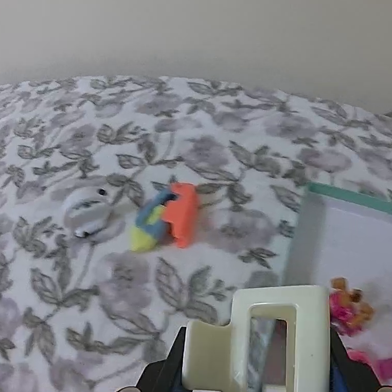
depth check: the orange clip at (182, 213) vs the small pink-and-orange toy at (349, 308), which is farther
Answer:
the orange clip
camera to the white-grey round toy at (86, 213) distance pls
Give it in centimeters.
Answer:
34 cm
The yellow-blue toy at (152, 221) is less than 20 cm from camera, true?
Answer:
nope
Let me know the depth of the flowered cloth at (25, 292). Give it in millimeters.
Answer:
305 mm
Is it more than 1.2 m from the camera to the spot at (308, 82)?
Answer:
nope
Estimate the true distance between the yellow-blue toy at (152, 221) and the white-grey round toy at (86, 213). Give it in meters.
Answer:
0.08 m
